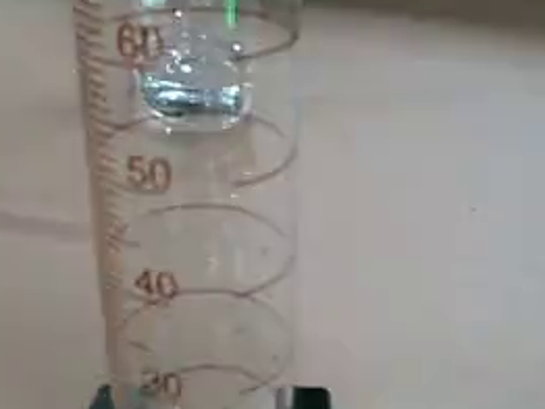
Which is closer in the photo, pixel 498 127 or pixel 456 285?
pixel 456 285

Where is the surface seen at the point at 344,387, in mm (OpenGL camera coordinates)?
(20, -50, -225)

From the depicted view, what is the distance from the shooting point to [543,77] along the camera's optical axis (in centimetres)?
48.3

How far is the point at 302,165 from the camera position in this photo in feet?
1.127

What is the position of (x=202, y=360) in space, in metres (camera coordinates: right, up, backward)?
(-0.011, -0.024, -0.124)

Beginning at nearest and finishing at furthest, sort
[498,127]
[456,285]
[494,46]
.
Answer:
[456,285] < [498,127] < [494,46]

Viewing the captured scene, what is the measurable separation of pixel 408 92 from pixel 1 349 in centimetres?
28.0

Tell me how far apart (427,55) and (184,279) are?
0.408 meters

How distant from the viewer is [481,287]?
0.275 meters

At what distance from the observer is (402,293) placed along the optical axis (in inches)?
10.55

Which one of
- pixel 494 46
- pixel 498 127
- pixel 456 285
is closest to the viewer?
pixel 456 285

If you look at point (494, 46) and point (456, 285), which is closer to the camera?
point (456, 285)

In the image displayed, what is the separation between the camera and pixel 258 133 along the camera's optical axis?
0.363 ft

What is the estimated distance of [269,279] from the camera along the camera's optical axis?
0.121 metres

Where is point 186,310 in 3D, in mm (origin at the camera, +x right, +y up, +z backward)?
(-13, -16, -120)

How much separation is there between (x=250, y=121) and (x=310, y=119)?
0.281 metres

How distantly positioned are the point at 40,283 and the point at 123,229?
147mm

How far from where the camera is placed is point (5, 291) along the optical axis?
0.805 feet

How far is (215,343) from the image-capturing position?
12.3cm

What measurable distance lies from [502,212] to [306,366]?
132 mm

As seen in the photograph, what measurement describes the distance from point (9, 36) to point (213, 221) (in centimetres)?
37.4

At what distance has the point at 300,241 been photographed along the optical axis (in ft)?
0.952
